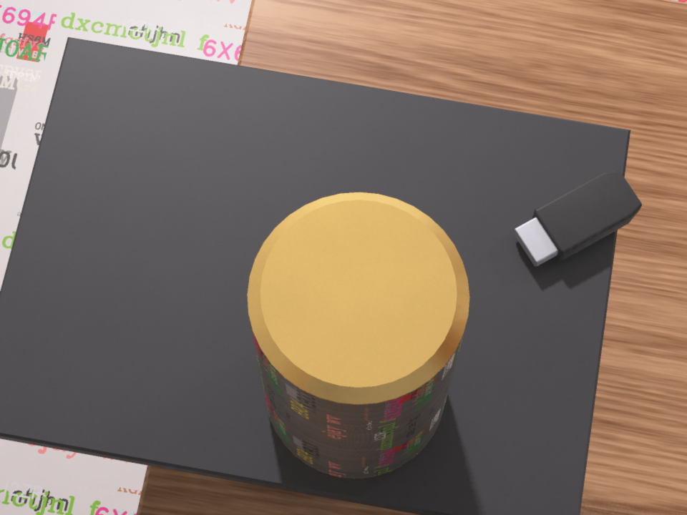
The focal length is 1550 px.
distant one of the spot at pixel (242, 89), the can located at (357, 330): the spot at pixel (242, 89)
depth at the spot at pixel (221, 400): 22.4 inches
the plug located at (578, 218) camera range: 22.9 inches
